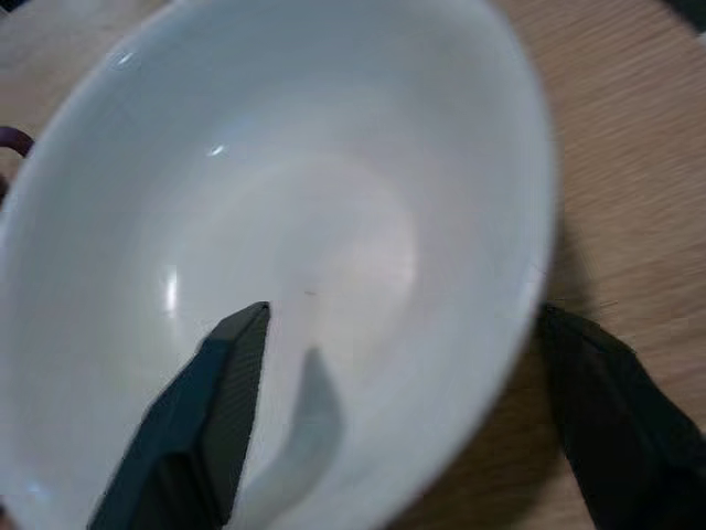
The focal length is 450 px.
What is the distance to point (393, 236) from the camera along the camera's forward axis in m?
0.123

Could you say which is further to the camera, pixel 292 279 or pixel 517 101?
pixel 292 279

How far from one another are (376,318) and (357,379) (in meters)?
0.018

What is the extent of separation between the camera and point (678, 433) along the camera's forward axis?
0.066 meters

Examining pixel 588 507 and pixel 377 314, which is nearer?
pixel 588 507

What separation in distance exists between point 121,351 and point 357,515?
10.2cm

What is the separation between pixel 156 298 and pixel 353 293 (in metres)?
0.072

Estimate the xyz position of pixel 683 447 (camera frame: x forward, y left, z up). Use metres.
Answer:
(0.064, -0.047, -0.027)

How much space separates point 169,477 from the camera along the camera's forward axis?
0.064m

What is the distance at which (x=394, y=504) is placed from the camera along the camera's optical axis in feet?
0.233

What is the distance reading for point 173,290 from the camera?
15.5 cm

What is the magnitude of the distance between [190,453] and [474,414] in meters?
0.044

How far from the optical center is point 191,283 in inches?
6.14

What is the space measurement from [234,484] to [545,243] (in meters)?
0.068

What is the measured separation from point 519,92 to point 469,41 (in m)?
0.018

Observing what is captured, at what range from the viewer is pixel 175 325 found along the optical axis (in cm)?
14.7

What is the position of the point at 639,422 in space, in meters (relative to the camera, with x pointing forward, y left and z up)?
(0.067, -0.043, -0.024)

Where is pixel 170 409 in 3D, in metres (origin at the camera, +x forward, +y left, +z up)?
(0.071, 0.028, -0.023)

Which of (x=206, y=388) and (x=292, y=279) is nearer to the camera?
(x=206, y=388)

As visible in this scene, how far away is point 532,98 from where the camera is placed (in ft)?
0.275

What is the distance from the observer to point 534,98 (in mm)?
84
